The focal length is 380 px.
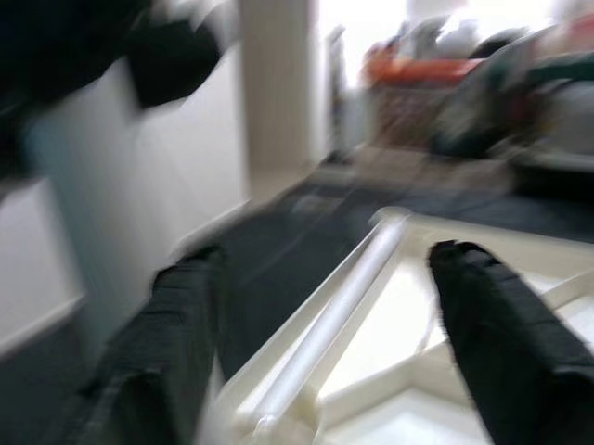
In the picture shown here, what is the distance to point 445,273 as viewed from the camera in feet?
0.29

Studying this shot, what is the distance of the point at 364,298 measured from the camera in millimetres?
432

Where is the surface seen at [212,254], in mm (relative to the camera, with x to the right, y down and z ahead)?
(-21, 10, 95)

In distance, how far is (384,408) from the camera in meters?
0.30

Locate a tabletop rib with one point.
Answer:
(343, 316)

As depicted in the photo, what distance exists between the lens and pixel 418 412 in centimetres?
29.6

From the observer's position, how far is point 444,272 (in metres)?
0.09

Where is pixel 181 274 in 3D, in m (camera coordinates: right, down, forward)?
(-0.025, 0.013, 0.082)

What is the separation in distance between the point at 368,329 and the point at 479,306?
1.083 ft

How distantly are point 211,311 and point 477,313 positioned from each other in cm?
5.5

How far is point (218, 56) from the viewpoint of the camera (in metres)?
0.13

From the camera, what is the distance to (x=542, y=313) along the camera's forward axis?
0.223ft

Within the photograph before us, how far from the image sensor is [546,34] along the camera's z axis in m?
1.01
